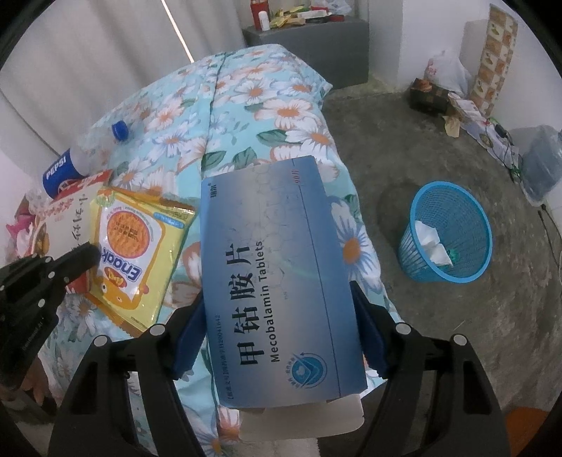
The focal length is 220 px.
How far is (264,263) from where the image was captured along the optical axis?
0.100 m

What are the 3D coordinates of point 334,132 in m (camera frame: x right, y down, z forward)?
(0.231, -0.423, 0.821)

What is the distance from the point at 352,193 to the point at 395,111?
1.000m

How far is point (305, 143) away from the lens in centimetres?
17.9

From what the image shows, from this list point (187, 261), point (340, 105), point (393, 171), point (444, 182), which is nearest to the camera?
point (187, 261)

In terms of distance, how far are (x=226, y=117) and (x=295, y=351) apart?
0.767 ft

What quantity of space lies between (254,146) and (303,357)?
0.566 feet

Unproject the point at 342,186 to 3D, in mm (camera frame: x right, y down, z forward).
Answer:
(49, -35, 159)

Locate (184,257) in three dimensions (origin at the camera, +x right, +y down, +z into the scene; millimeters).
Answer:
(-70, 18, 148)

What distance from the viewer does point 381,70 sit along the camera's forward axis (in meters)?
0.858

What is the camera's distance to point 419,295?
52.7cm

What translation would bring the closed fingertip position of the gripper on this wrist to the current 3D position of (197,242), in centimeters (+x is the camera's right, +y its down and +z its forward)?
(-6.1, -2.9, 2.2)

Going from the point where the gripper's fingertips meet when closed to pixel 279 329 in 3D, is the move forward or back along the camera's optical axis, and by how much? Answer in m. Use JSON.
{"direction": "back", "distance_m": 0.042}

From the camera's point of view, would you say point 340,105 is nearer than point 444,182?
No

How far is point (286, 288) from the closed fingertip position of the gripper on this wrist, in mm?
37

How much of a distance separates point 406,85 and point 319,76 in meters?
0.841

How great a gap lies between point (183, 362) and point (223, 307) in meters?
0.034

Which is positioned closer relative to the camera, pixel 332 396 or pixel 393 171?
pixel 332 396

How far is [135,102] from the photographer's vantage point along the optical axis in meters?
0.315

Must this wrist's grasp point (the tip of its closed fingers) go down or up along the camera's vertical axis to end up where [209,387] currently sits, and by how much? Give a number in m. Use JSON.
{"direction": "down", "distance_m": 0.065}

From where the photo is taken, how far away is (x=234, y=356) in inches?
3.30

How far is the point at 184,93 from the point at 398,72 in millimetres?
1126

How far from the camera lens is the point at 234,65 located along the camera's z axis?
11.28 inches

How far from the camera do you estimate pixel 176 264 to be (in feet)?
0.473

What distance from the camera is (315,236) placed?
102 mm

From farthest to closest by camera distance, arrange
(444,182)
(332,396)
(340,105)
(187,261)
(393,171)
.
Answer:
(340,105) → (393,171) → (444,182) → (187,261) → (332,396)
